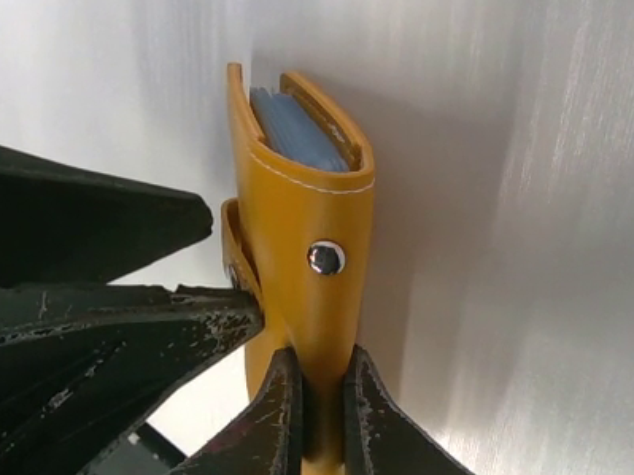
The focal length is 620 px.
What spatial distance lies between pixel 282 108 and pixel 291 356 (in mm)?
56

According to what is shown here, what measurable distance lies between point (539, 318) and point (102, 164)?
18.0cm

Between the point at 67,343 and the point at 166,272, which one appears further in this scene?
the point at 166,272

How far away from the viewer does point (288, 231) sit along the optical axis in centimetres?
11.6

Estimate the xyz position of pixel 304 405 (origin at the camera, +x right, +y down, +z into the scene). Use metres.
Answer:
(-0.002, 0.029, 0.104)

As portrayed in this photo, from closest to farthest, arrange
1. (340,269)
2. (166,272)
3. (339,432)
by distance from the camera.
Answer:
(339,432) < (340,269) < (166,272)

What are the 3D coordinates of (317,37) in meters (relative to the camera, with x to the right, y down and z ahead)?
(0.000, -0.048, 0.153)

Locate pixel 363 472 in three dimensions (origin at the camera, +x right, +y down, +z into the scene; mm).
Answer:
(6, 30, 78)

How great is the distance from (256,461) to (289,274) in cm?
4.4

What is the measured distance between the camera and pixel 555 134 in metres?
0.12

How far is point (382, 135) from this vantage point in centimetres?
14.7

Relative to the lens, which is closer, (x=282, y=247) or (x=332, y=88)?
(x=282, y=247)

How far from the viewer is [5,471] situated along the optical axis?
13.9cm

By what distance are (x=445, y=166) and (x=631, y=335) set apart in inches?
2.04

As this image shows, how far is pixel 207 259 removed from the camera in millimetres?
213

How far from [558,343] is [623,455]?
2.7cm

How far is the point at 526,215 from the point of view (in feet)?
0.41

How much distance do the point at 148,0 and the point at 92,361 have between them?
0.12 m

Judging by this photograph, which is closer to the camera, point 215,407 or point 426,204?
point 426,204

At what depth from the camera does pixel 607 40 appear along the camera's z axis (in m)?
0.11

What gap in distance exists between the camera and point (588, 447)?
12.9 cm

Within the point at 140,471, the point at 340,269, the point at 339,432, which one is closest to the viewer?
the point at 339,432

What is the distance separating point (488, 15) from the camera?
0.396 ft
